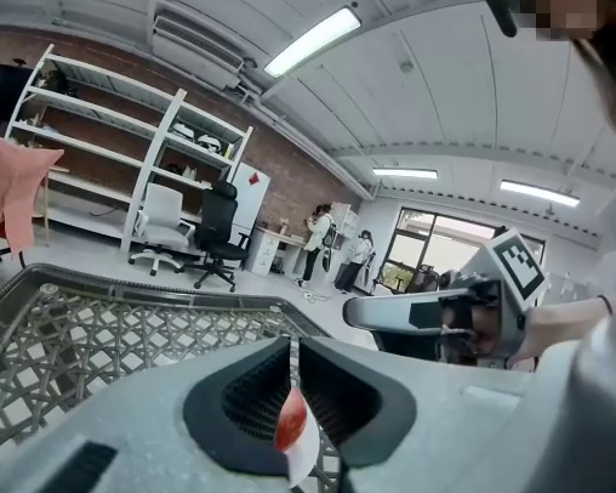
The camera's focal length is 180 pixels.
Which one is more in the foreground, the point at (192, 238) or the point at (375, 136)?

The point at (192, 238) sits closer.

Quick one: depth of the point at (234, 199) (meters)?

Estimated at 2.18 m.

Find the distance between the point at (311, 94) and the camera. Answer in meters.

2.28 m, roughly.

Which has the larger distance to the camera, the point at (415, 188) or the point at (404, 131)?

Farther: the point at (415, 188)

